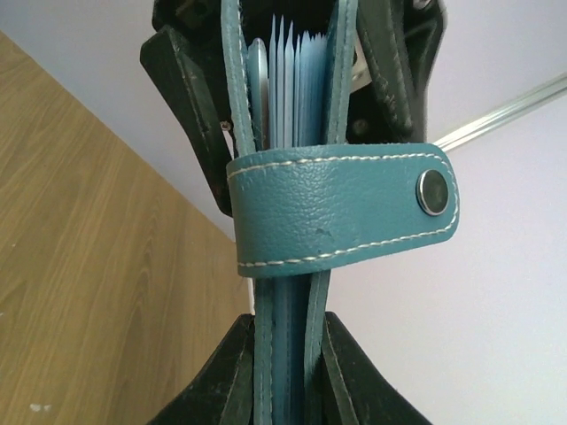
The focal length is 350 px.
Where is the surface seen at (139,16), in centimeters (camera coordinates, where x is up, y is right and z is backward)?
(30.5, -22.4, -52.9)

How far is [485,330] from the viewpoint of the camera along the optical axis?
52.1 centimetres

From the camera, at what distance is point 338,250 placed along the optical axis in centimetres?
6.2

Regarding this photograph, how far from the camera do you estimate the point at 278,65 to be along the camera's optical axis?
2.86 inches

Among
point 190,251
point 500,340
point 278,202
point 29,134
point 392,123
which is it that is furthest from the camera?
point 190,251

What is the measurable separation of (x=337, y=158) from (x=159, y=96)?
0.63 metres

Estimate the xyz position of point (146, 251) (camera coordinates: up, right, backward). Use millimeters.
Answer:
(-57, -213, -532)

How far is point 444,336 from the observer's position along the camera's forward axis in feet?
1.79

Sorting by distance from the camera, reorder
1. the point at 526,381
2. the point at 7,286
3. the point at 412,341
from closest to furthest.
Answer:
1. the point at 7,286
2. the point at 526,381
3. the point at 412,341

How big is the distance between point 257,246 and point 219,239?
0.72 m

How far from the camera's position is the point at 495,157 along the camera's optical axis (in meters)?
0.69

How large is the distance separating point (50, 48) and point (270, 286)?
0.64m

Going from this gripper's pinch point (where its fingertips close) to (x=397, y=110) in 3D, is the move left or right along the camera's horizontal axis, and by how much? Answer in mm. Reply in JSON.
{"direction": "right", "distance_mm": 29}

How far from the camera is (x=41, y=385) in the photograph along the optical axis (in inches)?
12.32

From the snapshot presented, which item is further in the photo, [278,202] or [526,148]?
[526,148]

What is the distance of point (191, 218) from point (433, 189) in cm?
66.9

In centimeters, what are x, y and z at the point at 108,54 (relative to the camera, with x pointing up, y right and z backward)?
(25.7, -28.4, -55.3)

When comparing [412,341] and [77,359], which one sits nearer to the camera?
[77,359]

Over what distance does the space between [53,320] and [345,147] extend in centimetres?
39.6

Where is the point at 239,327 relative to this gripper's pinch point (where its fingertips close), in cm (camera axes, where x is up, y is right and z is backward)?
(0.8, -1.0, 2.0)

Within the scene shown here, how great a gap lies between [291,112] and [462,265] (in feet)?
2.03

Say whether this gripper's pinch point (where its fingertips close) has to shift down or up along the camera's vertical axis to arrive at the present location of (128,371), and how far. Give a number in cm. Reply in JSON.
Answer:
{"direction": "down", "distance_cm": 15.1}

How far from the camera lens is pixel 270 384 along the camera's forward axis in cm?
7.0

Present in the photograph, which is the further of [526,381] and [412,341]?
[412,341]

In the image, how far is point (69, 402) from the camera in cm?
32.8

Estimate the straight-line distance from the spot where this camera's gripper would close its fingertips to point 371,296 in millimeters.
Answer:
590

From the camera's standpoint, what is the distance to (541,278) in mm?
523
